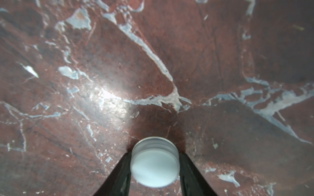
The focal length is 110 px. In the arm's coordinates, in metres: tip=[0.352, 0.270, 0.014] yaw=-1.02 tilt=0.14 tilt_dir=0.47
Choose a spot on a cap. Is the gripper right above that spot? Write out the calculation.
Cap: pixel (155, 167)
Going straight down, the gripper lands at: (155, 159)
Error right in the image ≈ 0.000 m
Error up in the image ≈ 0.004 m
Image right, in the arm's axes = (cos(yaw), sin(yaw)) = (cos(-1.02), sin(-1.02)) = (0.523, -0.852)
Image up, in the arm's axes = (-sin(yaw), cos(yaw)) = (0.852, 0.523)
Move = error right · image right + error up · image up = 0.000 · (0.523, -0.852) + 0.004 · (0.852, 0.523) = (0.003, 0.002) m
New position = tip + move = (0.352, 0.270) + (0.003, 0.002) = (0.355, 0.272) m
Length of the move = √(0.003² + 0.002²) = 0.004 m
Lined up (within 0.02 m)? 0.004 < 0.02, so yes
